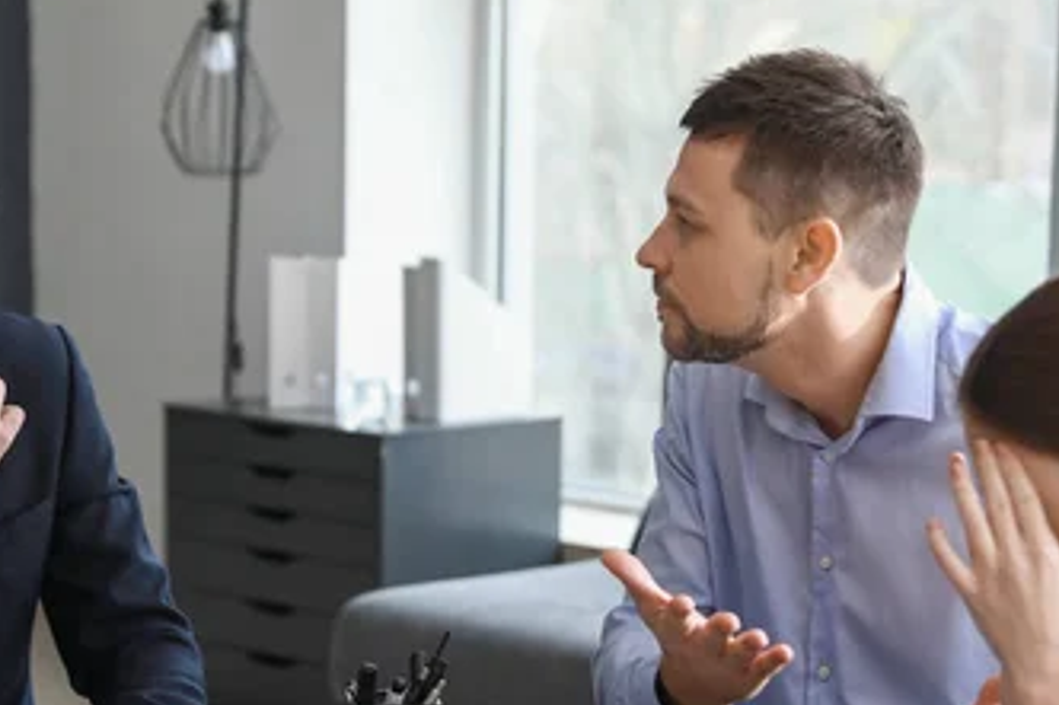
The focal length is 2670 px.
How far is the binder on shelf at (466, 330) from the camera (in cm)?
524.6
